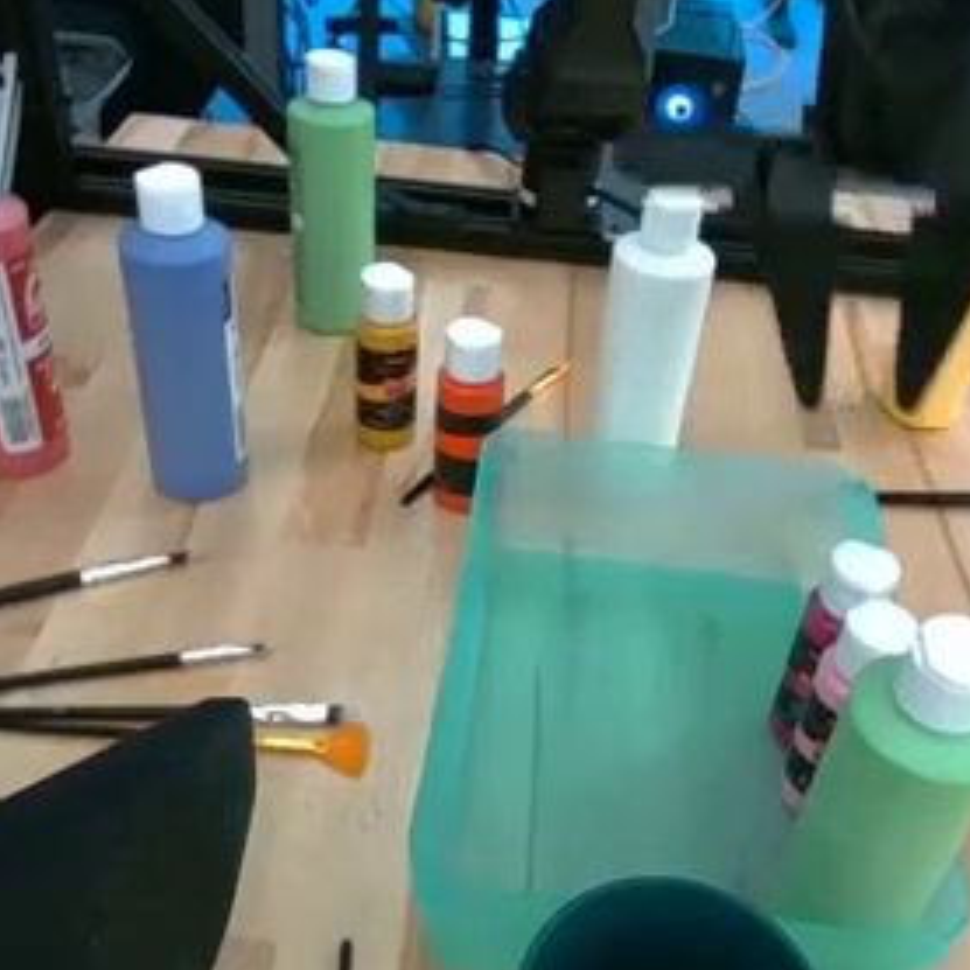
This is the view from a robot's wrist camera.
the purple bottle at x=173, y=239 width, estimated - 0.04 meters.
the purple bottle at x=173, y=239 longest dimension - 0.16 meters.
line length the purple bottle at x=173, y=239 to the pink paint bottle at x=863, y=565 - 0.32 meters.
